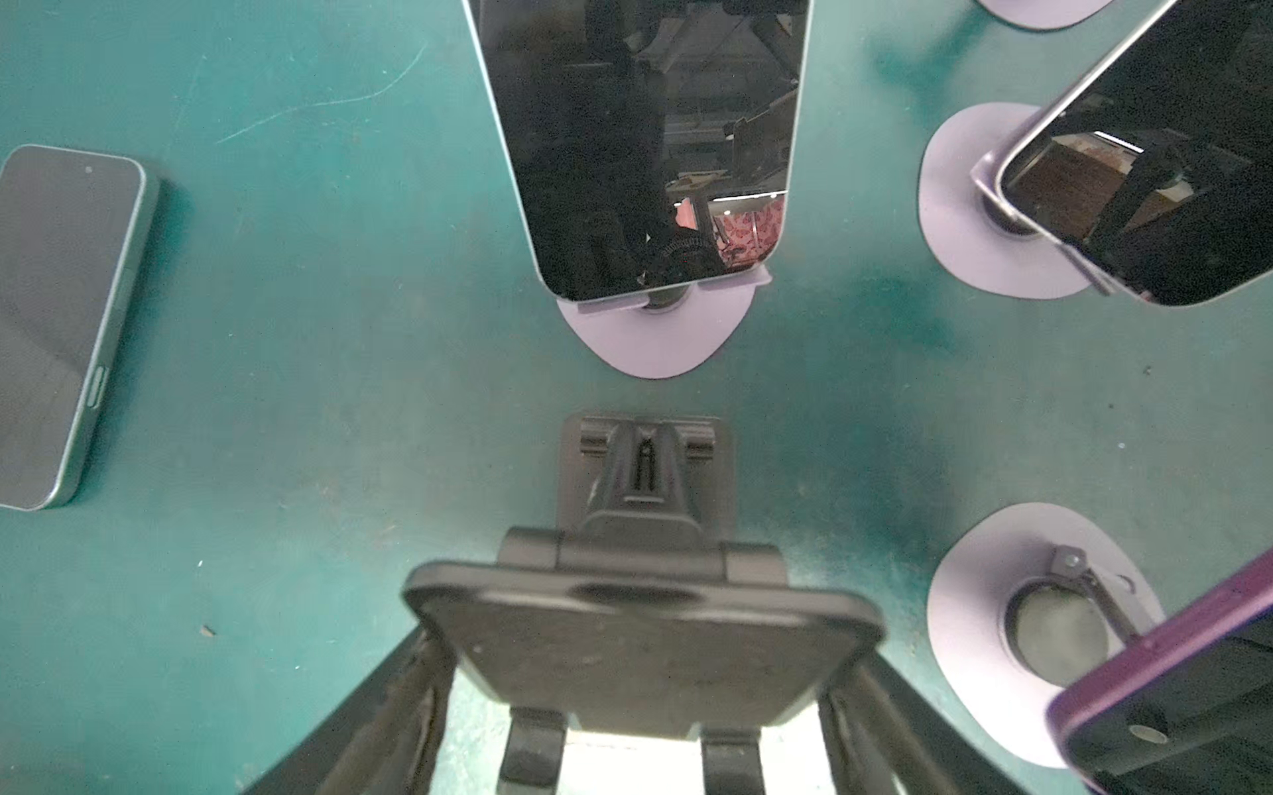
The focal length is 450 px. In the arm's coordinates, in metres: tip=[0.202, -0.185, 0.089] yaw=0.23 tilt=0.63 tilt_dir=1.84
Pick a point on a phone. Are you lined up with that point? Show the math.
Phone: at (1134, 172)
Going straight down, the gripper lands at: (624, 639)
Offset right in the picture ≈ 0.147 m
Offset up in the picture ≈ 0.109 m
Picture right, in the arm's axes = (cos(yaw), sin(yaw)) = (cos(0.23), sin(0.23)) = (0.974, 0.228)
Picture up, in the arm's axes = (-sin(yaw), cos(yaw)) = (-0.228, 0.974)
Move = offset right × picture right + offset up × picture up = 0.147 × (0.974, 0.228) + 0.109 × (-0.228, 0.974) = (0.118, 0.140) m
New position = tip + move = (0.202, -0.185) + (0.118, 0.140) = (0.320, -0.045) m
Length of the move = √(0.118² + 0.140²) = 0.183 m
Lined up (within 0.02 m)? 0.183 ≥ 0.02, so no
